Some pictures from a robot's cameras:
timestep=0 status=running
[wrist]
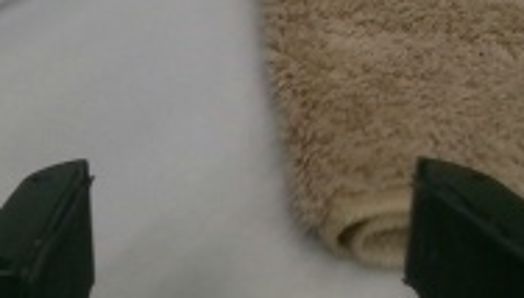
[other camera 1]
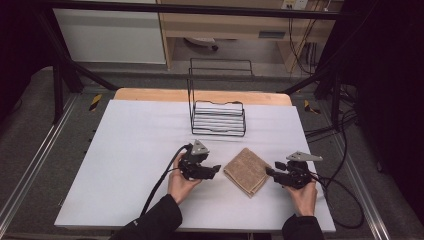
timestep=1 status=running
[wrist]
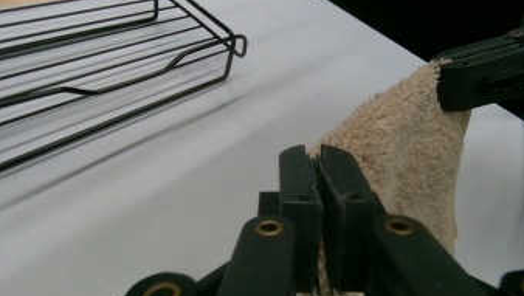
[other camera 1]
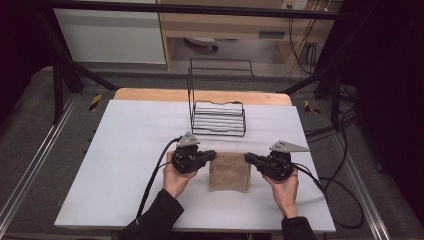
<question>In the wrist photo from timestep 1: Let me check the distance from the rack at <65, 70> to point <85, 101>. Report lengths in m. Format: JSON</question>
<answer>{"value_m": 0.040}</answer>
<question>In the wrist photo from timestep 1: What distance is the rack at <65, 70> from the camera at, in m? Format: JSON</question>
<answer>{"value_m": 0.268}</answer>
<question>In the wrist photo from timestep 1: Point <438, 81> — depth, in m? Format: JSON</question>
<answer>{"value_m": 0.149}</answer>
